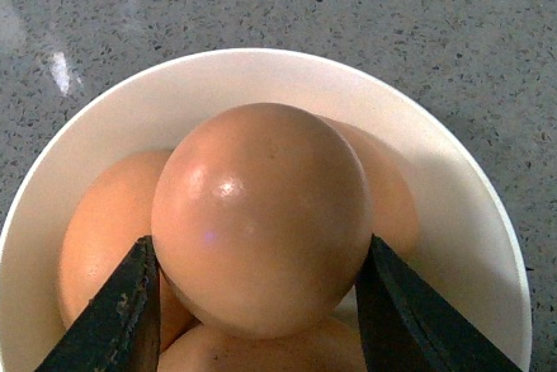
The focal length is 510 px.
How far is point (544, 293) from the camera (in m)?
0.15
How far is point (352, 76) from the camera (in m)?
0.14
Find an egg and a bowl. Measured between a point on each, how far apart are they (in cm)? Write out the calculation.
Egg: at (263, 208), depth: about 8.2 cm
Bowl: at (468, 255), depth: about 12.1 cm
Gap across the image: about 5.7 cm
Depth gap = 12.1 - 8.2 = 3.9 cm
Total distance = sqrt(gap across the image^2 + depth gap^2) = sqrt(5.7^2 + 3.9^2) = 6.9 cm
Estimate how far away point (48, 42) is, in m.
0.22
